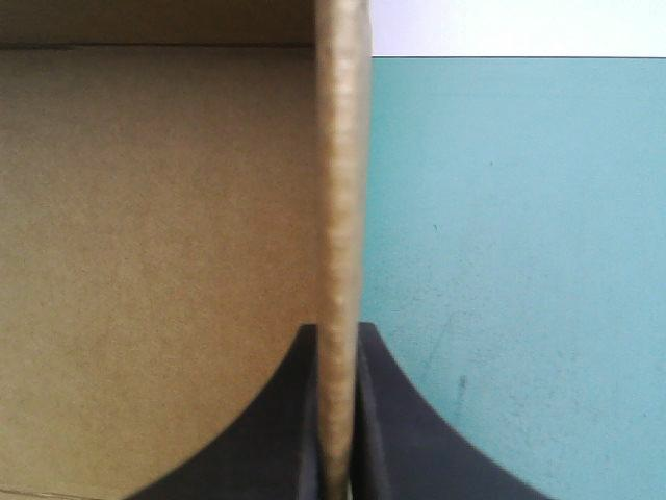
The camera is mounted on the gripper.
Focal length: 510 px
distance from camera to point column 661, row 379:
39.8 cm
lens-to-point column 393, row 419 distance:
8.0 cm
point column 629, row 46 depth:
54.3 cm
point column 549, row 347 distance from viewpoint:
42.6 cm
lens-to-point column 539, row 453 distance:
39.4 cm
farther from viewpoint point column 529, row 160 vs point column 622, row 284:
Point column 529, row 160
